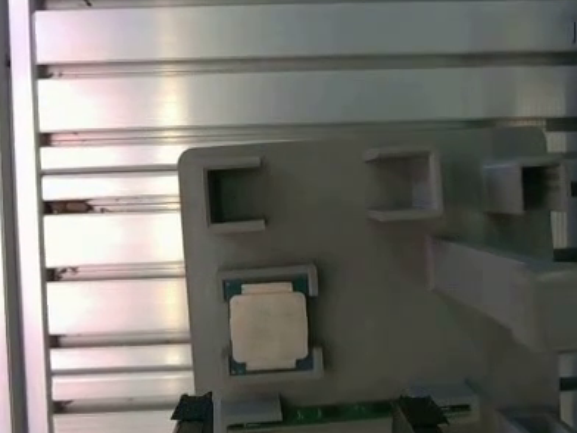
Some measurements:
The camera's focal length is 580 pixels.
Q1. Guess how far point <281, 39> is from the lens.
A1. 339mm.

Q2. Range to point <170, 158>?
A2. 340mm.

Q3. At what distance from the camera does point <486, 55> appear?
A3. 347mm.

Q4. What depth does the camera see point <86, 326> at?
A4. 343mm.

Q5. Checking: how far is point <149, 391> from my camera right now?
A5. 348mm.

